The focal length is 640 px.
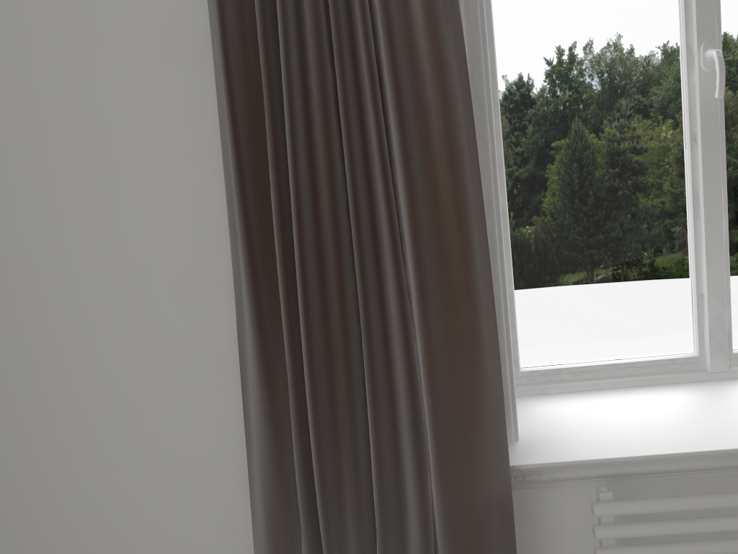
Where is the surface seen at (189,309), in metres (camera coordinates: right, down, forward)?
(-0.38, 0.07, 1.35)

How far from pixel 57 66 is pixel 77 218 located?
1.01 ft

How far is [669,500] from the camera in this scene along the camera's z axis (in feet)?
4.05

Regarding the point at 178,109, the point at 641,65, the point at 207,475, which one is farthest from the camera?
the point at 641,65

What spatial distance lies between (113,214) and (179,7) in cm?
44

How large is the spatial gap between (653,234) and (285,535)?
3.74 feet

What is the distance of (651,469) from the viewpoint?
4.27 feet

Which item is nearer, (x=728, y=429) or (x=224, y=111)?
(x=224, y=111)

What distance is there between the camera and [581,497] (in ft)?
4.44

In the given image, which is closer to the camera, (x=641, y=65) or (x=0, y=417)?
(x=0, y=417)

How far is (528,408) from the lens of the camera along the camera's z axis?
156 cm

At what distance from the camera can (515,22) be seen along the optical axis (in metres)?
1.57

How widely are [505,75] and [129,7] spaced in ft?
2.88

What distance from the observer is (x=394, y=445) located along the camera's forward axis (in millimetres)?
1235

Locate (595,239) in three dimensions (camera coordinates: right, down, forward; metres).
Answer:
(0.58, -0.10, 1.63)

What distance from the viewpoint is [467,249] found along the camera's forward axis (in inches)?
46.0

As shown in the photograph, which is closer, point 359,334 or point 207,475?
point 359,334

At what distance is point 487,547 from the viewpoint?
122 centimetres

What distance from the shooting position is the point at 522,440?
4.52 ft

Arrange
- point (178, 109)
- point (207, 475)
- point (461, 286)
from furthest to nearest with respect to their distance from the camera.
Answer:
point (207, 475)
point (178, 109)
point (461, 286)

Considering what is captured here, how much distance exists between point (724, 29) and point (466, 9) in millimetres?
733

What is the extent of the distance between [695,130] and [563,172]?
0.33 metres

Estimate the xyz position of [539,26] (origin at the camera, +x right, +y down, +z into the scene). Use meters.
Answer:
(0.42, -0.62, 1.57)
